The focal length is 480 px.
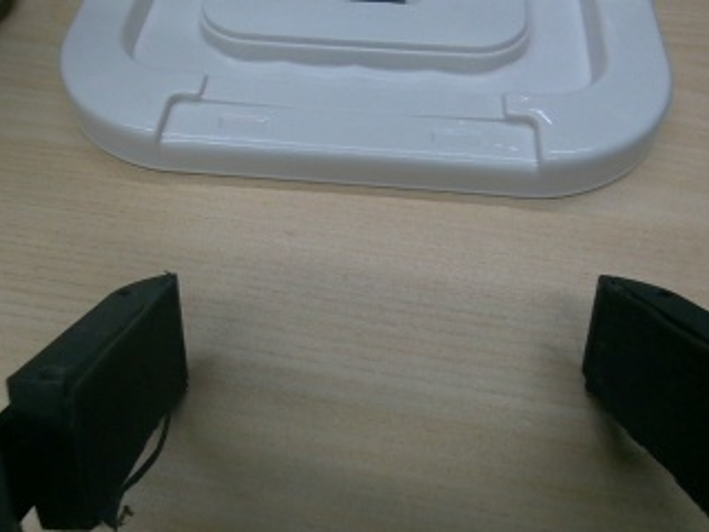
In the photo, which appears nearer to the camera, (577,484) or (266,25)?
(577,484)

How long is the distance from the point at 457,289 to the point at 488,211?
24mm

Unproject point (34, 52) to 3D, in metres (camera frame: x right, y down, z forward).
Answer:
(-0.104, -0.070, 0.152)

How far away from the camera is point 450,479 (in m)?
0.10

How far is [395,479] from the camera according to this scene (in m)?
0.09

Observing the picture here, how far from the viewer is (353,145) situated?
0.12 metres

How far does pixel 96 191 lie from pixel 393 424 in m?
0.10

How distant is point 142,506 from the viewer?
0.09 metres

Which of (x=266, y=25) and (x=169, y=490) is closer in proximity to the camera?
(x=169, y=490)

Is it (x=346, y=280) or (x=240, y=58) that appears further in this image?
(x=240, y=58)

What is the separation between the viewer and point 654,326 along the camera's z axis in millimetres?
74

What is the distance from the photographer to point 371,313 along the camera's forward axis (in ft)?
0.36

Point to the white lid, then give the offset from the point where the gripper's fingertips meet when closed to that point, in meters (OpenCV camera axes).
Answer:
(371,89), offset (-0.001, -0.056, 0.024)

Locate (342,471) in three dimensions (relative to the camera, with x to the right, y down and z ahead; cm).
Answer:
(-0.2, 4.1, 9.5)

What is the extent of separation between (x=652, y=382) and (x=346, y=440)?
5.6cm

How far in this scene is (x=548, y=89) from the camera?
0.14 meters

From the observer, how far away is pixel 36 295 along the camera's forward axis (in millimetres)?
112
